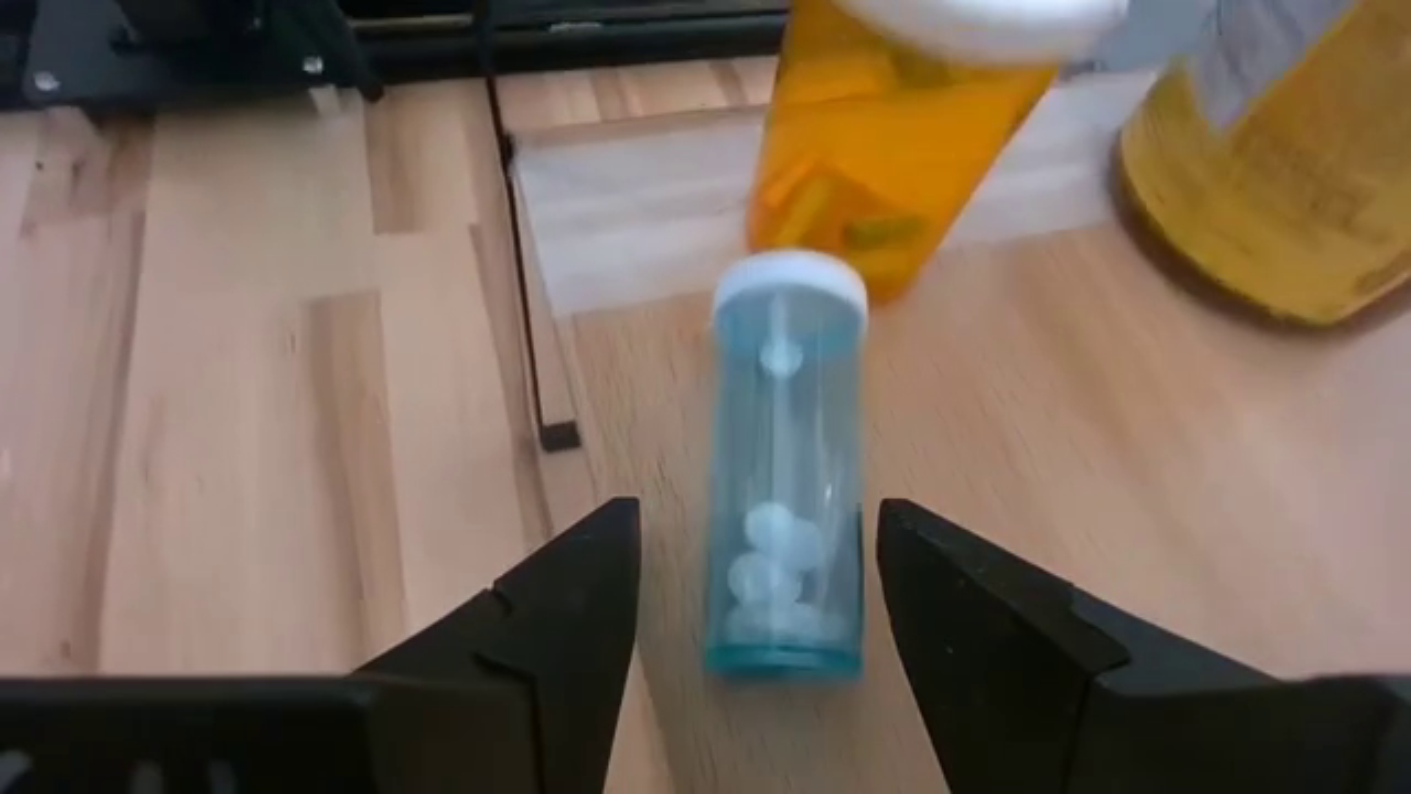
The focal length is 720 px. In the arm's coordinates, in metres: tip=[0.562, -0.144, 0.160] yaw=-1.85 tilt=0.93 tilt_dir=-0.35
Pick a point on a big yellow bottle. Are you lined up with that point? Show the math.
Big yellow bottle: pixel (1277, 153)
Going straight down, the gripper lands at: (774, 522)
Error right in the image ≈ 0.089 m
Error up in the image ≈ 0.062 m
Image right, in the arm's axes = (cos(yaw), sin(yaw)) = (cos(-1.85), sin(-1.85)) = (-0.276, -0.961)
Image up, in the arm's axes = (-sin(yaw), cos(yaw)) = (0.961, -0.276)
Move = error right × image right + error up × image up = 0.089 × (-0.276, -0.961) + 0.062 × (0.961, -0.276) = (0.035, -0.103) m
New position = tip + move = (0.562, -0.144) + (0.035, -0.103) = (0.597, -0.247) m
Distance to move = √(0.035² + (-0.103)²) = 0.109 m
Lined up (within 0.02 m)? 0.109 ≥ 0.02, so no
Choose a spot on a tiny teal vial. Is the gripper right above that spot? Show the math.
Tiny teal vial: pixel (785, 497)
Going straight down, the gripper lands at: (774, 522)
Error right in the image ≈ 0.001 m
Error up in the image ≈ 0.001 m
Image right, in the arm's axes = (cos(yaw), sin(yaw)) = (cos(-1.85), sin(-1.85)) = (-0.276, -0.961)
Image up, in the arm's axes = (-sin(yaw), cos(yaw)) = (0.961, -0.276)
Move = error right × image right + error up × image up = 0.001 × (-0.276, -0.961) + 0.001 × (0.961, -0.276) = (0.001, -0.001) m
New position = tip + move = (0.562, -0.144) + (0.001, -0.001) = (0.563, -0.145) m
Distance to move = √(0.001² + (-0.001)²) = 0.001 m
Lined up (within 0.02 m)? 0.001 < 0.02, so yes
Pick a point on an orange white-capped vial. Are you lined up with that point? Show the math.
Orange white-capped vial: pixel (885, 144)
Going straight down, the gripper lands at: (774, 522)
Error right in the image ≈ 0.013 m
Error up in the image ≈ 0.045 m
Image right, in the arm's axes = (cos(yaw), sin(yaw)) = (cos(-1.85), sin(-1.85)) = (-0.276, -0.961)
Image up, in the arm's axes = (-sin(yaw), cos(yaw)) = (0.961, -0.276)
Move = error right × image right + error up × image up = 0.013 × (-0.276, -0.961) + 0.045 × (0.961, -0.276) = (0.040, -0.025) m
New position = tip + move = (0.562, -0.144) + (0.040, -0.025) = (0.602, -0.169) m
Distance to move = √(0.040² + (-0.025)²) = 0.047 m
Lined up (within 0.02 m)? 0.047 ≥ 0.02, so no
